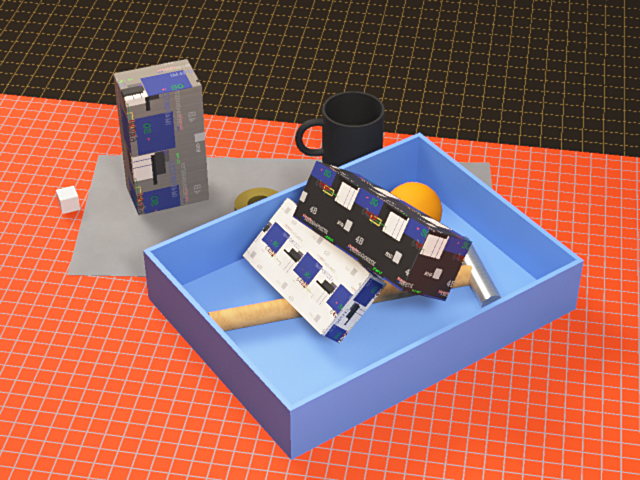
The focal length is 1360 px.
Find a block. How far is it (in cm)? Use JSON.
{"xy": [68, 199], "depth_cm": 170.8}
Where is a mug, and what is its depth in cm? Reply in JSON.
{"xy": [346, 137], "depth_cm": 173.2}
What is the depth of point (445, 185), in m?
1.71
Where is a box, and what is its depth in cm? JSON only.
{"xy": [162, 136], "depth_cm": 165.3}
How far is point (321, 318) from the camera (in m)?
1.51
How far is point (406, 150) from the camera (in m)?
1.72
